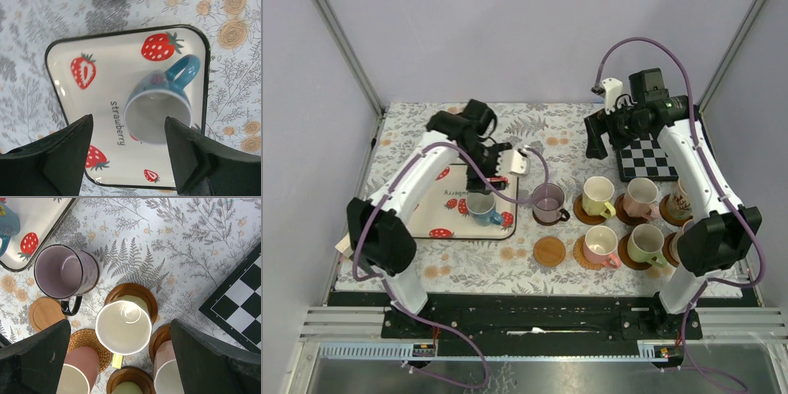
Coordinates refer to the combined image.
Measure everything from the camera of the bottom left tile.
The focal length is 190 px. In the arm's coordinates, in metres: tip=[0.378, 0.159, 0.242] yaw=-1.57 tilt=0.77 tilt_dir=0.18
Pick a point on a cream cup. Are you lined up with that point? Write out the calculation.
Cream cup: at (123, 327)
Where the gripper would land if it went straight down: (135, 301)
Offset right in the picture ≈ -0.026 m
Offset up in the picture ≈ -0.054 m
Picture right, in the arm's axes = (cos(yaw), sin(yaw)) = (cos(-1.57), sin(-1.57)) = (0.001, -1.000)
Picture up, in the arm's axes = (-sin(yaw), cos(yaw)) = (1.000, 0.001)
Move = offset right × picture right + offset up × picture up = -0.026 × (0.001, -1.000) + (-0.054) × (1.000, 0.001) = (-0.054, 0.026) m
New position = tip + move = (0.378, 0.159) + (-0.054, 0.026) = (0.324, 0.185) m
Length of the move = √((-0.054)² + 0.026²) = 0.060 m
Lined up (within 0.02 m)? 0.060 ≥ 0.02, so no
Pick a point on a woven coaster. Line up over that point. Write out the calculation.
Woven coaster: at (88, 338)
Where the gripper would land if it went straight down: (135, 301)
Offset right in the picture ≈ -0.113 m
Offset up in the picture ≈ -0.098 m
Picture right, in the arm's axes = (cos(yaw), sin(yaw)) = (cos(-1.57), sin(-1.57)) = (0.001, -1.000)
Picture up, in the arm's axes = (-sin(yaw), cos(yaw)) = (1.000, 0.001)
Move = offset right × picture right + offset up × picture up = -0.113 × (0.001, -1.000) + (-0.098) × (1.000, 0.001) = (-0.098, 0.113) m
New position = tip + move = (0.378, 0.159) + (-0.098, 0.113) = (0.280, 0.272) m
Length of the move = √((-0.098)² + 0.113²) = 0.150 m
Lined up already (within 0.02 m)? 0.150 ≥ 0.02, so no
